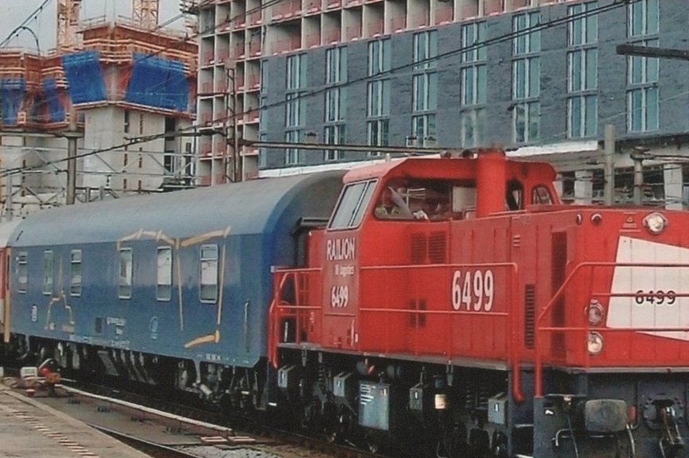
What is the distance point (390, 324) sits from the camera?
598 inches

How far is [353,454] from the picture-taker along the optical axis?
16937 millimetres

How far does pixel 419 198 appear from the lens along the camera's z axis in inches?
605

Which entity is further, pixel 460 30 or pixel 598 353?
pixel 460 30

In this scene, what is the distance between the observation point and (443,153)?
15650mm

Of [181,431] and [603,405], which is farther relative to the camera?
[181,431]

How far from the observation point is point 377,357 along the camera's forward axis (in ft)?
50.0

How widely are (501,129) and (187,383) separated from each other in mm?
9031

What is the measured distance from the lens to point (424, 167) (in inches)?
597

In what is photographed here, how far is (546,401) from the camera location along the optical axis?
12236 millimetres

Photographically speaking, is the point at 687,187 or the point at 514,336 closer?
the point at 514,336

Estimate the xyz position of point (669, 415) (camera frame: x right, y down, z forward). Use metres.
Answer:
(2.96, 1.70, 12.50)

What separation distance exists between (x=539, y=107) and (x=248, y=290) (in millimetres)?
51095

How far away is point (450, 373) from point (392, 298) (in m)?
1.78

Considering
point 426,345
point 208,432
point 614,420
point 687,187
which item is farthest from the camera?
point 687,187

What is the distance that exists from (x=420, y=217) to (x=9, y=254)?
60.7ft

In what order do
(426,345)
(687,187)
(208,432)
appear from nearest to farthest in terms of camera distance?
(426,345)
(208,432)
(687,187)

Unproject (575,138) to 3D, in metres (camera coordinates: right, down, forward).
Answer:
(10.78, -4.22, 64.20)

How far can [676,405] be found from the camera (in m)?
12.6

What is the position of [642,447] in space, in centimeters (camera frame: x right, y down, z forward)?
(270, 198, 1248)

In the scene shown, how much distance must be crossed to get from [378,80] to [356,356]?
63.9 meters

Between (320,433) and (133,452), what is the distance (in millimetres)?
4019

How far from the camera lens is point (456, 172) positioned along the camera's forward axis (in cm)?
1522
